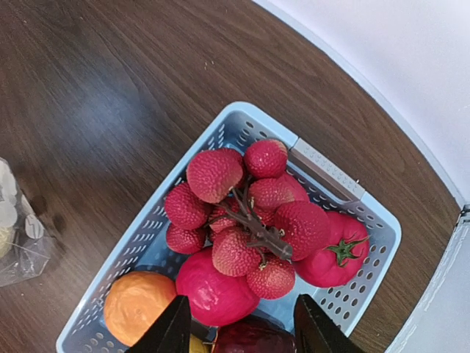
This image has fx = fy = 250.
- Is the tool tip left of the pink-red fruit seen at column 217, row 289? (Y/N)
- N
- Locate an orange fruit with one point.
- column 137, row 307
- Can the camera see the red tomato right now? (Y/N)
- Y
